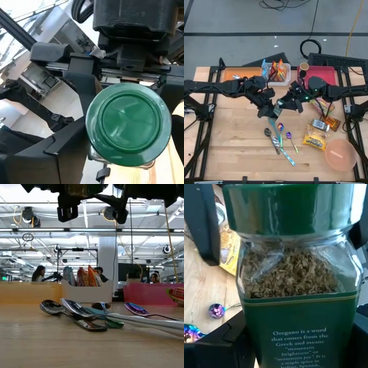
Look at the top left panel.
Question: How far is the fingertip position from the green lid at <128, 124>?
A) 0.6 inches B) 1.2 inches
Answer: B)

